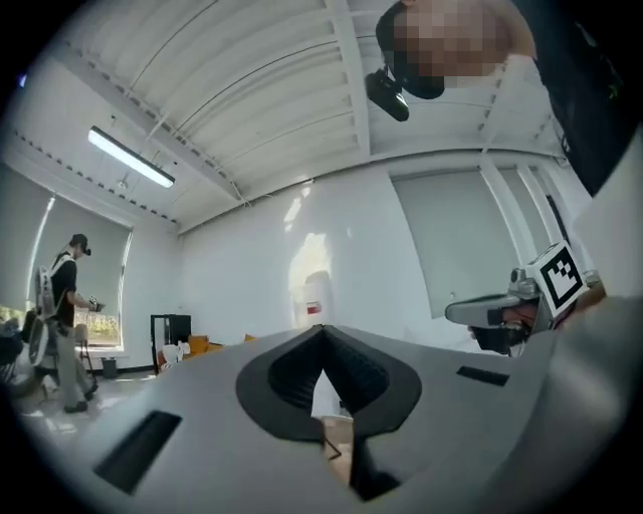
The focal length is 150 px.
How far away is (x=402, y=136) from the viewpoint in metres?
1.559

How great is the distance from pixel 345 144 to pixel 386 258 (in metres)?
1.518

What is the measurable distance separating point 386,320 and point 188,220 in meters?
3.937

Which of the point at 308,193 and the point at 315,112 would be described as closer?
the point at 315,112

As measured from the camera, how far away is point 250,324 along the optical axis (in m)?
1.750

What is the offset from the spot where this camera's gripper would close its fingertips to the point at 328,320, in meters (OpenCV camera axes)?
(0.048, 0.654, 1.413)

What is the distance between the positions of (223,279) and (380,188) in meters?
2.577

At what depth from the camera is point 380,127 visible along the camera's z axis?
4.807 ft

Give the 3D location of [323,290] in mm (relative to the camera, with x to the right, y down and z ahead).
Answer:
(3, 386, 1564)

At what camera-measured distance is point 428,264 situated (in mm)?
1488

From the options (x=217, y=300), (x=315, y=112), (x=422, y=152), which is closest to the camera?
(x=315, y=112)

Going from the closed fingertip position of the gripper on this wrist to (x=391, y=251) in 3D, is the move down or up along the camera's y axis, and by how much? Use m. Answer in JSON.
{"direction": "up", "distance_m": 0.080}

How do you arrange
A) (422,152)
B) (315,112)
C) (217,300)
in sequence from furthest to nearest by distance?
(217,300), (422,152), (315,112)

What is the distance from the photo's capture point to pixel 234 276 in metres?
2.017

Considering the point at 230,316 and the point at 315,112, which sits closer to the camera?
the point at 315,112

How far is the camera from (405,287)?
1.416 meters

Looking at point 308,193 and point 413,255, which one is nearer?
point 413,255

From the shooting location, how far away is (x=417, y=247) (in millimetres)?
1570

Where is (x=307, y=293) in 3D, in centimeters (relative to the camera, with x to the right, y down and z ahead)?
(-13.8, 37.1, 138.2)

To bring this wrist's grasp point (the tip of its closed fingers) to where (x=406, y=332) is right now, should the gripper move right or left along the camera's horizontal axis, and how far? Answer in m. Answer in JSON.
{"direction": "right", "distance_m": 0.820}

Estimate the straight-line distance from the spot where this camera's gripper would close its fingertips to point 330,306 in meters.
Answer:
1.542

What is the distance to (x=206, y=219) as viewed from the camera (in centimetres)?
237.9

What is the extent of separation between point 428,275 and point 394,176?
138.7 cm

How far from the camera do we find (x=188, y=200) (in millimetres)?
2060

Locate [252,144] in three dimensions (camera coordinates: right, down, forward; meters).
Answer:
(-0.837, -1.317, 1.487)

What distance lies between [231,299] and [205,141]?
2.091 metres

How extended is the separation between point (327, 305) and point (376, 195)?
143.9 centimetres
